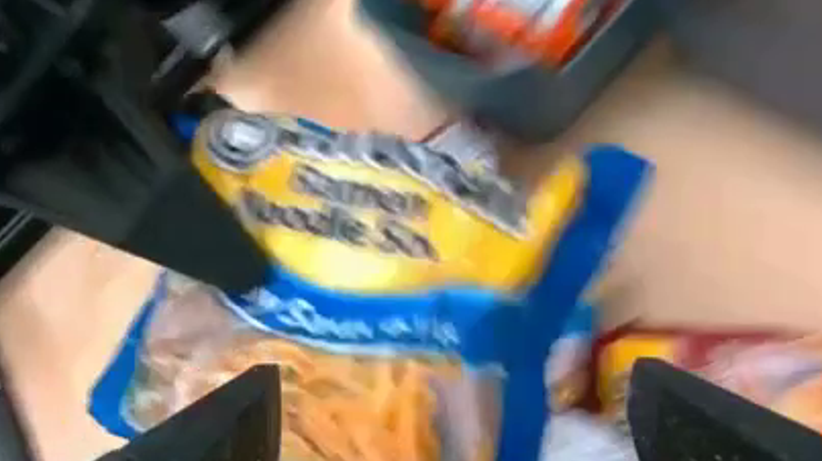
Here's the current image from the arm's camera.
<question>What forward advance puts the fingertips level with the yellow-and-blue noodle packet?</question>
<answer>4.5 centimetres</answer>
<question>lateral offset of the yellow-and-blue noodle packet from the gripper fingers?</question>
<answer>Left: 0.8 centimetres</answer>
